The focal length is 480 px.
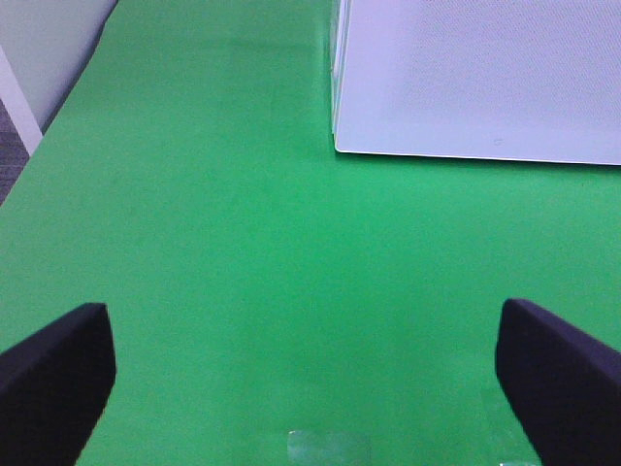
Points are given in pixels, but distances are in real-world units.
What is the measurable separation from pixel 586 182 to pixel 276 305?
0.35 m

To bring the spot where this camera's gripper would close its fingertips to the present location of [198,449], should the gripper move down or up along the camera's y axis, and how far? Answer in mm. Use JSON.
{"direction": "down", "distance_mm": 132}

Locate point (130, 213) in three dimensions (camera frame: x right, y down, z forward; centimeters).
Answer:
(-17.5, 0.1, 47.2)

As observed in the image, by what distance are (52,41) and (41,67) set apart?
1.75 inches

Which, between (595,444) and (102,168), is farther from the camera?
(102,168)

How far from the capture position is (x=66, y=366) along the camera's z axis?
0.10 m

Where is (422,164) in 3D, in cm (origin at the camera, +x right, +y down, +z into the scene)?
(12.4, -5.1, 52.2)

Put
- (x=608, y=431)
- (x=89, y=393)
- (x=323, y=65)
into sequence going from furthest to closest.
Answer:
(x=323, y=65), (x=89, y=393), (x=608, y=431)

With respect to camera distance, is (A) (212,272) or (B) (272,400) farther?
(A) (212,272)

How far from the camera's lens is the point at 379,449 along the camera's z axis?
0.33 m

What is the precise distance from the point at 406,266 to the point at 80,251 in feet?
0.97

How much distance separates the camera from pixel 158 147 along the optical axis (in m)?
0.54

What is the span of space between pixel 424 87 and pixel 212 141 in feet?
0.78

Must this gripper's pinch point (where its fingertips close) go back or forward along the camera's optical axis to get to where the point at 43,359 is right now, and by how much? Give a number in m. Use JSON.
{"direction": "back", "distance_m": 0.030}

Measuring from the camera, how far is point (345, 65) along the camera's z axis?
44.3 centimetres

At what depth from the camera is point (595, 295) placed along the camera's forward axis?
417 millimetres

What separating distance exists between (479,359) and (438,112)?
0.779ft

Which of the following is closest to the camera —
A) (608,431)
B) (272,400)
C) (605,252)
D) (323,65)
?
(608,431)

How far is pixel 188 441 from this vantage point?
0.34m

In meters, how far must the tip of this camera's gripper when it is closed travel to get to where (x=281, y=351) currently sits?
0.27

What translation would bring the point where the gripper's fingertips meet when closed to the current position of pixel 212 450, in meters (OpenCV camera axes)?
(-0.066, 0.133, 0.212)

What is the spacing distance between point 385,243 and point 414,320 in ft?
0.27

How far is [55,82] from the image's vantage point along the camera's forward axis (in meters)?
0.60

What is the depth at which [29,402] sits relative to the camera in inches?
3.40

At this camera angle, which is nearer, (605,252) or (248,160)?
(605,252)

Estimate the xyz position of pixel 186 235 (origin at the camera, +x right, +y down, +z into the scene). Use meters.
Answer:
(-0.116, 0.022, 0.455)

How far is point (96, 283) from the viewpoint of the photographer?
0.42 meters
